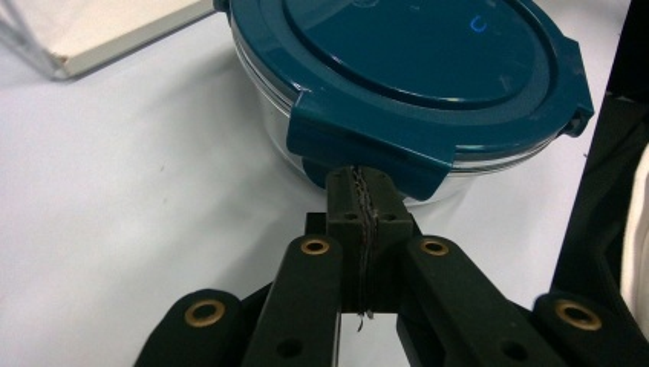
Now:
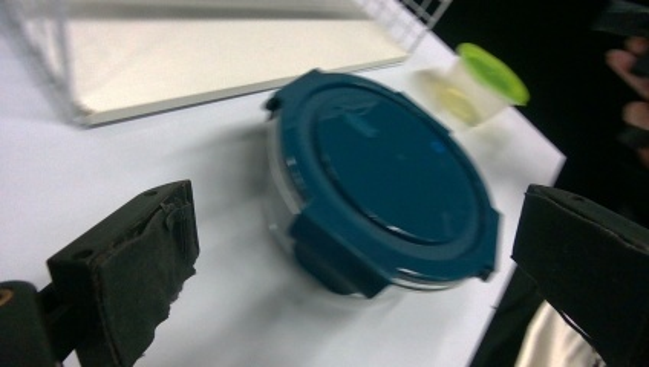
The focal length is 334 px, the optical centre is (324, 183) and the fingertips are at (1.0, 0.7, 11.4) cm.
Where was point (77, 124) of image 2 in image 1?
[61, 80]
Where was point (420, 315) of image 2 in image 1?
[493, 208]
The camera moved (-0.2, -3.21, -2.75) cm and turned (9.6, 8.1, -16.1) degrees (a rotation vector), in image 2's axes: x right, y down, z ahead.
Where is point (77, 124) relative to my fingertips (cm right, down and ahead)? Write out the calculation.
Same point in image 1: (61, 80)
Lens distortion: small
With the camera's turn undone = (61, 80) rotated by (-9.6, -8.1, 16.1) degrees = (30, 51)
Parallax in y = 51 - 124 = -73 px
Pixels from centre = 51 - 183 = -132 px
Depth = (focal length * move down - pixels from centre * move ahead) / parallax = (334 * (-3.21) - (-132) * (-2.75)) / (-73) = (-1072.14 - 363) / (-73) = -1435.14 / (-73) = 19.7 cm
Right of the camera ~ -14.8 cm
Down from the camera ~ -3.5 cm
From the fingertips = (right, down, depth) - fingertips = (-14.8, -3.5, 19.7) - (1.0, 0.7, 11.4) = (-15.8, -4.2, 8.3) cm
Between the fingers? no
